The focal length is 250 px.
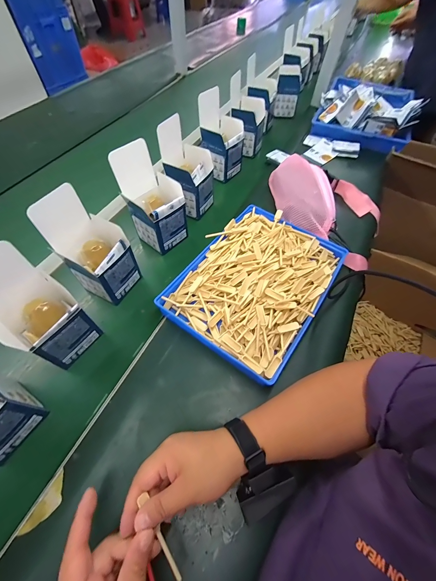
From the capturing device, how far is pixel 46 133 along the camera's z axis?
0.780 meters

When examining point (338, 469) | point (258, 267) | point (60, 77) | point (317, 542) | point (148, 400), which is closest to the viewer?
point (317, 542)

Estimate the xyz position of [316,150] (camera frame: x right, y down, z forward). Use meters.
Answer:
(0.301, -0.431, 0.763)

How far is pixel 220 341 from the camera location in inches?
15.69

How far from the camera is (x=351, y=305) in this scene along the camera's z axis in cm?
47.5

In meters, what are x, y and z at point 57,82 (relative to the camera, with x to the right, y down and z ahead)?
(-1.205, -1.563, 1.863)

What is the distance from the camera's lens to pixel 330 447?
0.961 feet

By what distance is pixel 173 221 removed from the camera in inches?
19.86

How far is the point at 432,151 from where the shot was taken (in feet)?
3.557

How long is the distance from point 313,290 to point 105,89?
3.876 feet

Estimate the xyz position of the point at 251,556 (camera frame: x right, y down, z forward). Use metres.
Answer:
(0.040, 0.310, 0.289)

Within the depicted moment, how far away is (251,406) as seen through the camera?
37.8cm

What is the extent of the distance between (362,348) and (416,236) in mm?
543

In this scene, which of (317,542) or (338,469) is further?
(338,469)

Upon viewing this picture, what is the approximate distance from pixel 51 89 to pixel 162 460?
101.56 inches

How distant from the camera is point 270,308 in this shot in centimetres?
42.0

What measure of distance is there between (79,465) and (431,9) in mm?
1729

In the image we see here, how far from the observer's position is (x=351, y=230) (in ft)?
2.005

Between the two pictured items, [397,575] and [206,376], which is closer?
[397,575]

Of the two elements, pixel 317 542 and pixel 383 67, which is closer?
pixel 317 542

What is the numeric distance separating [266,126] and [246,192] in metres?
0.306

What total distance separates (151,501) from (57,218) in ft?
1.292

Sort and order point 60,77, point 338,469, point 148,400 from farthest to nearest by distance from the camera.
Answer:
point 60,77
point 148,400
point 338,469
